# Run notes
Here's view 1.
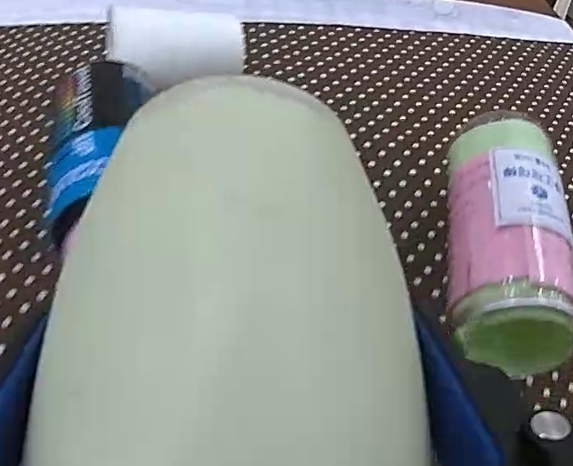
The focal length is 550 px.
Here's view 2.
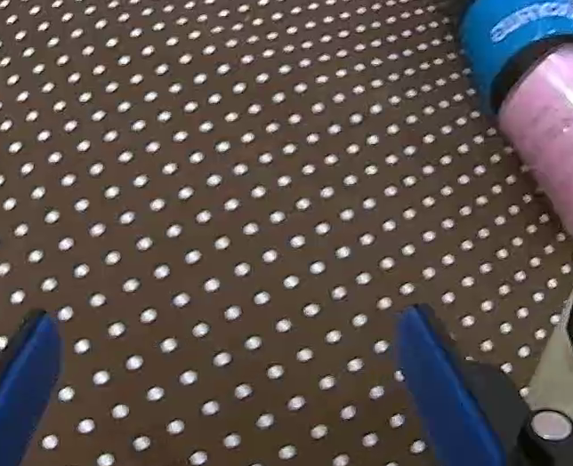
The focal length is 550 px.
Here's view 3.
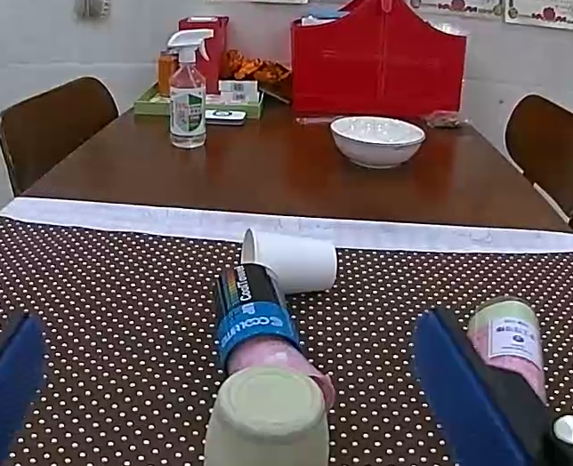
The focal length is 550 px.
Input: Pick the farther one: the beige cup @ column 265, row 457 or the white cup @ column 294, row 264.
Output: The white cup.
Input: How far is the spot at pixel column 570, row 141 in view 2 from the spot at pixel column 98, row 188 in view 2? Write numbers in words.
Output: One hundred eighty-six millimetres.
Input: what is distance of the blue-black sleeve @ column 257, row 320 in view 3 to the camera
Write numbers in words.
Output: Four hundred thirty-three millimetres.
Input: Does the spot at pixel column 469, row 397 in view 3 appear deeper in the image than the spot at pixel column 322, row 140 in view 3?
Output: No.
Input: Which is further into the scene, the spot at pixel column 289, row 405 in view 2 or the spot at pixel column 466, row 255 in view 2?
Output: The spot at pixel column 466, row 255 in view 2.
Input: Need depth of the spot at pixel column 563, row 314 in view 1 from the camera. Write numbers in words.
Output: Two hundred eleven millimetres.
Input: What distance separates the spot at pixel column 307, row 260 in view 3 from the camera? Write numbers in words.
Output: Five hundred fifty-two millimetres.
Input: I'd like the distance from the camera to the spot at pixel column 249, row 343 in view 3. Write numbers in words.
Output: Four hundred nineteen millimetres.
